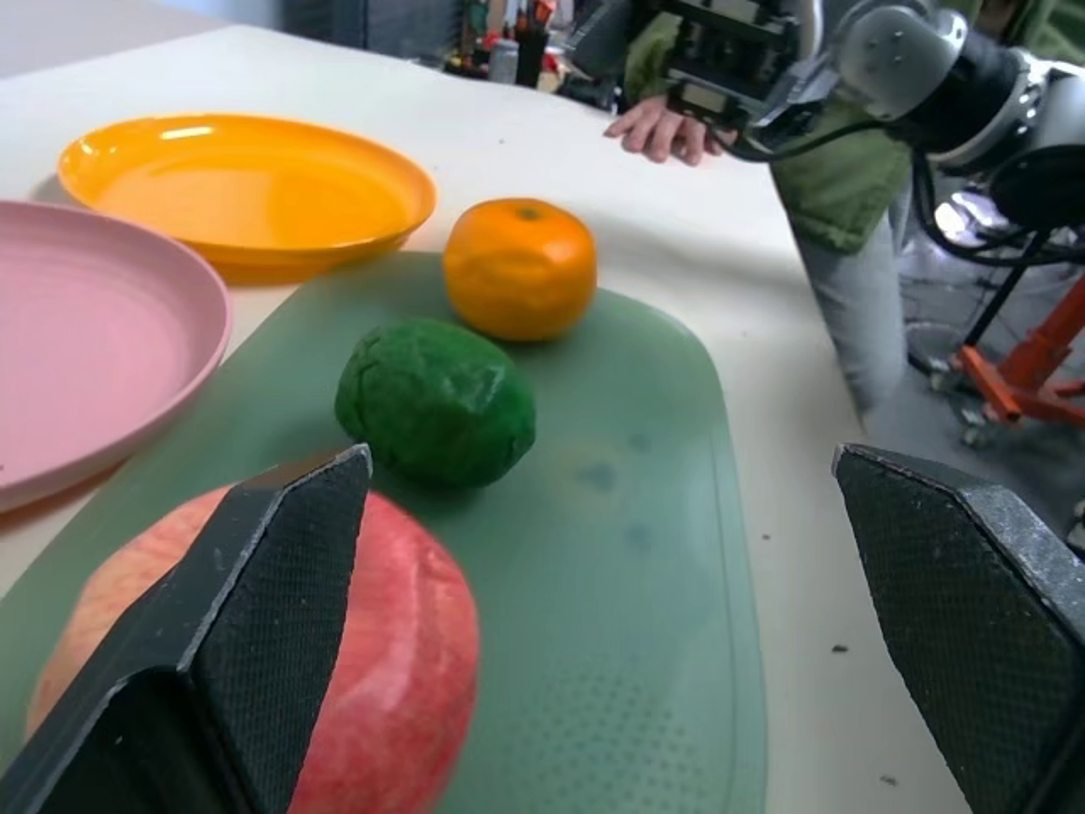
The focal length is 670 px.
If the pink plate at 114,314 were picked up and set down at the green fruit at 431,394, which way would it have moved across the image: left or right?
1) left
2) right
2)
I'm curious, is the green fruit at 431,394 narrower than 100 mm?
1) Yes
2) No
1)
